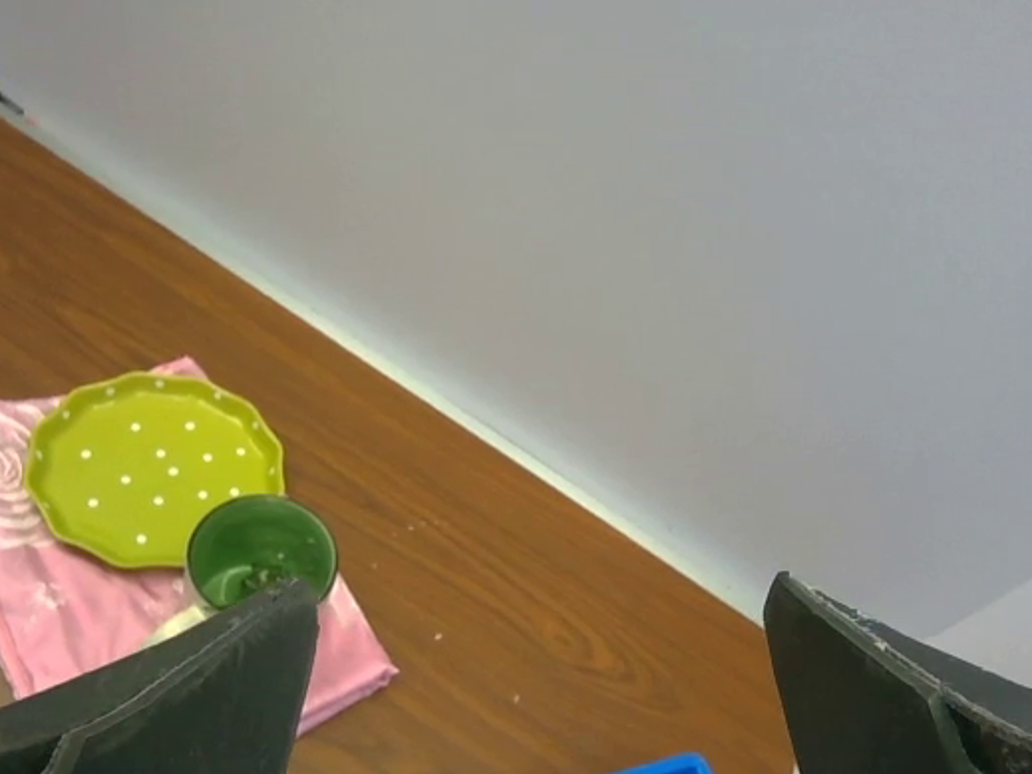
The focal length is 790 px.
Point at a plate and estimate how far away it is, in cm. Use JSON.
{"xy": [140, 452], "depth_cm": 66.1}
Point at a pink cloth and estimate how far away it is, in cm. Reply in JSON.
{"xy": [60, 615], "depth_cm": 56.9}
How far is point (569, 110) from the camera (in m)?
0.616
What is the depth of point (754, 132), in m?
0.571
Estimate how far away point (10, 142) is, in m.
0.827
